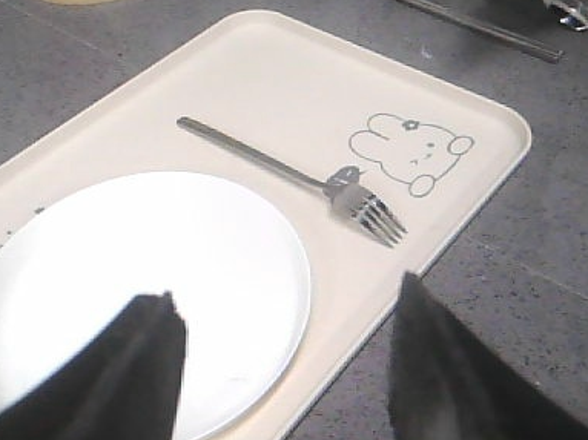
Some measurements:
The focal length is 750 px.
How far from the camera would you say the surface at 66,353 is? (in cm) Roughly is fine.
It's 40 centimeters away.
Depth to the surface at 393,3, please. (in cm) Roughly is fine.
62 centimeters, roughly.
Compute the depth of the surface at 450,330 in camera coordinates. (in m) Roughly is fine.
0.10 meters, roughly.
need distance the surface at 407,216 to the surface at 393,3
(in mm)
Just about 241 millimeters.
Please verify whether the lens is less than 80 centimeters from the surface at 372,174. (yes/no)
Yes
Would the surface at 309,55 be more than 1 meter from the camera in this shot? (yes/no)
No
